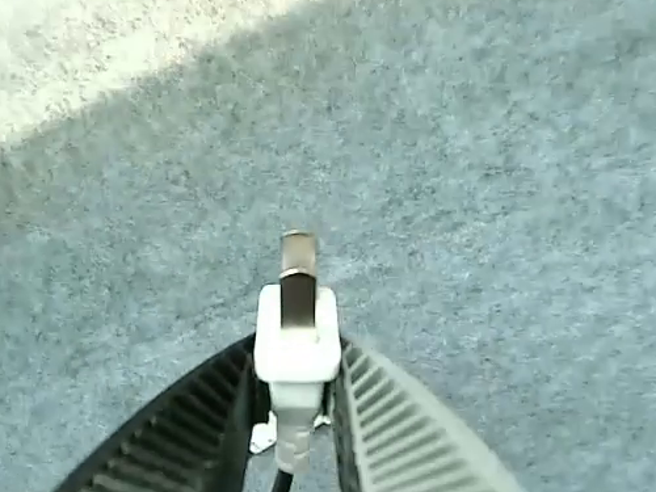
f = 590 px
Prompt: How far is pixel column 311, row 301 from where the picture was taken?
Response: 12.1 centimeters

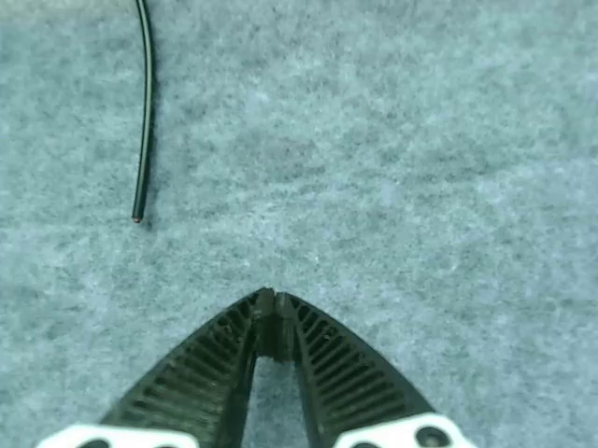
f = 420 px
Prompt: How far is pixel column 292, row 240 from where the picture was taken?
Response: 13.0 centimeters

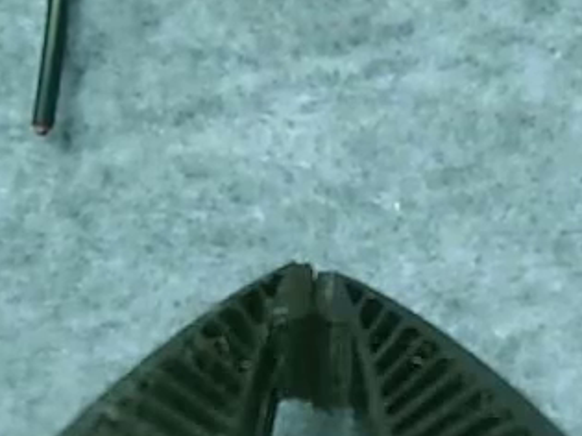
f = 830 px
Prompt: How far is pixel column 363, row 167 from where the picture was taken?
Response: 12.9 centimeters

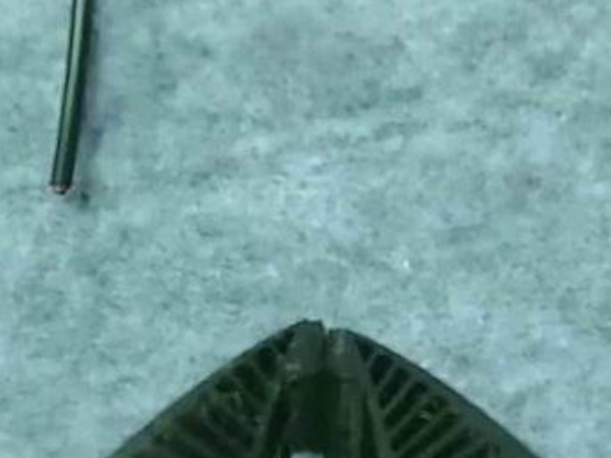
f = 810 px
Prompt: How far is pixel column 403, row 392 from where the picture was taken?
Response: 10.5 centimeters

